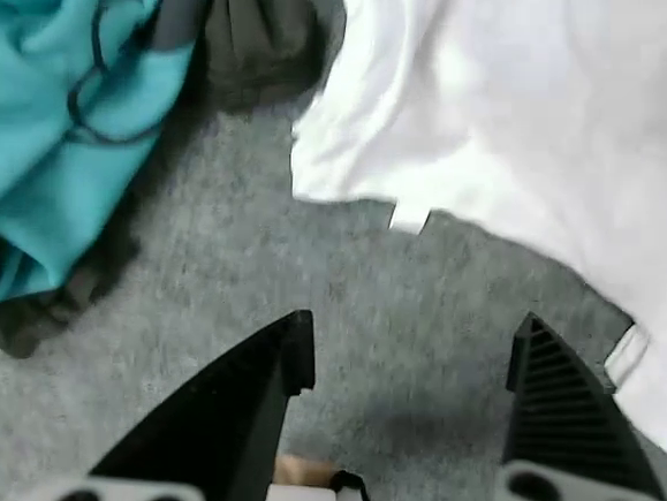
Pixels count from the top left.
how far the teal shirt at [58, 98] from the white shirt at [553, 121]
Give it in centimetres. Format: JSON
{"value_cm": 18.6}
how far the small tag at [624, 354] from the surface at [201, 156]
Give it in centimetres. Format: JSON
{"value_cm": 22.3}
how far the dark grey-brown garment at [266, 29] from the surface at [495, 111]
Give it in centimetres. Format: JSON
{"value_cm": 9.9}
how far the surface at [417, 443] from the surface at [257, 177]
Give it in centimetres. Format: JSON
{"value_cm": 16.4}
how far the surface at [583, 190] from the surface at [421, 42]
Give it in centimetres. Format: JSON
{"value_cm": 9.6}
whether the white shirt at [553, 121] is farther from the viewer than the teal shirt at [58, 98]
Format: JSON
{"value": true}
